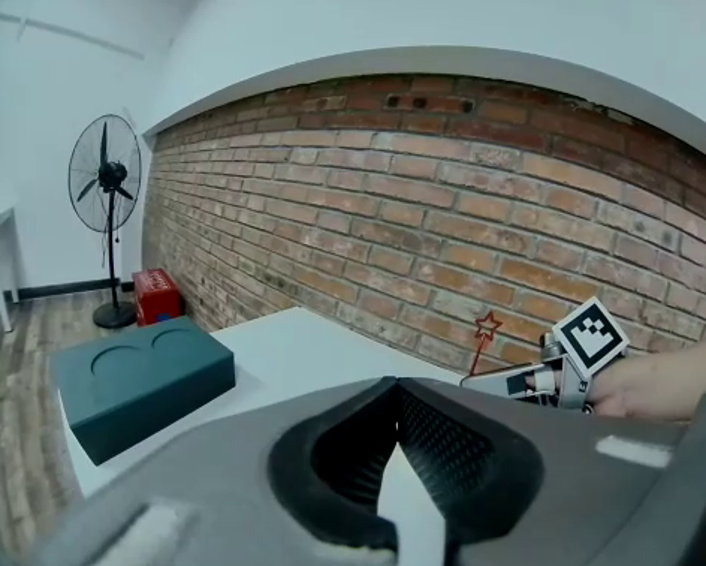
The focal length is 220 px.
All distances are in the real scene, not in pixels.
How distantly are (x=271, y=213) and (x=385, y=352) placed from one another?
0.573 metres

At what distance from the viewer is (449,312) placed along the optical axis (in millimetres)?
482

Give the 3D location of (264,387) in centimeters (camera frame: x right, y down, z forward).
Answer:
(-15.3, 17.4, 36.2)

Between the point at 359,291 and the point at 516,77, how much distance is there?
62.3 centimetres

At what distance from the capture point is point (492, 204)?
404 millimetres

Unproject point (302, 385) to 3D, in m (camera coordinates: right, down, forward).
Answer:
(-0.092, 0.181, 0.386)

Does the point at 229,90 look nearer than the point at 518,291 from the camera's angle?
No

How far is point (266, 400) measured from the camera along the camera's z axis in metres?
0.335

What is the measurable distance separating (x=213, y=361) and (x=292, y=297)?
43.2 centimetres

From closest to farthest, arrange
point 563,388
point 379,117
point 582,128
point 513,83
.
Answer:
1. point 563,388
2. point 582,128
3. point 513,83
4. point 379,117

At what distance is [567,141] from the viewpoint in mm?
295

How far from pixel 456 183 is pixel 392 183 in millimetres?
155

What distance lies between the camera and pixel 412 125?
468 mm

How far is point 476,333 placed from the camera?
1.493ft

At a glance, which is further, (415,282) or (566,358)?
(415,282)

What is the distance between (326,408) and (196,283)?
51.87 inches

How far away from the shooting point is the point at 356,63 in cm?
41.8

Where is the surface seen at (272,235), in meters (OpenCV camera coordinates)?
(-0.271, -0.156, 0.744)

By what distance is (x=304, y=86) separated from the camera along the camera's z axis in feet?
2.030

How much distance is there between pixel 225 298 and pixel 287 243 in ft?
1.552

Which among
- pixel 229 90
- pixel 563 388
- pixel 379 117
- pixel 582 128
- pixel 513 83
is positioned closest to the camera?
pixel 563 388

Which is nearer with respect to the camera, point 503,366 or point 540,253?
point 540,253

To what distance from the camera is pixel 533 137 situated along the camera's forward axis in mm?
334
